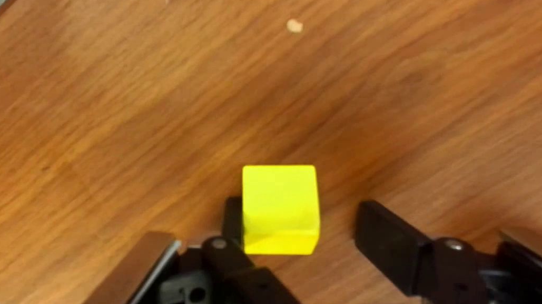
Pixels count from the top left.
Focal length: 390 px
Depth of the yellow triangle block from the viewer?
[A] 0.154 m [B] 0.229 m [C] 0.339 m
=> A
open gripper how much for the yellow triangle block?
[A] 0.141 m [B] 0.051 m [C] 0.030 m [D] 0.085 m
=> C
